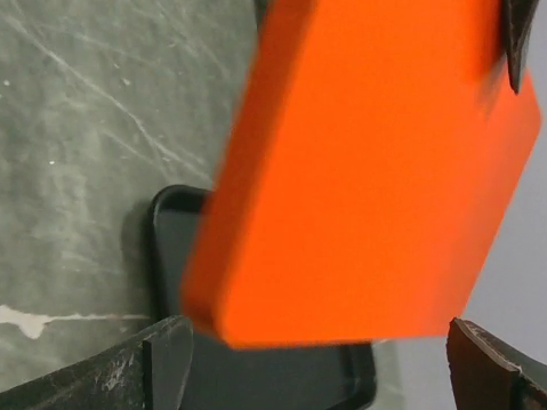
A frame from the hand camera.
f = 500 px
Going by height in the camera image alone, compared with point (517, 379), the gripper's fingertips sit higher.
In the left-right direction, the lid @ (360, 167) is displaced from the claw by 1.4 cm right.
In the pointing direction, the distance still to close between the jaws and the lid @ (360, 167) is 7.7 cm.
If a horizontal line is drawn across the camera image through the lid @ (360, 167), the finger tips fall below it.
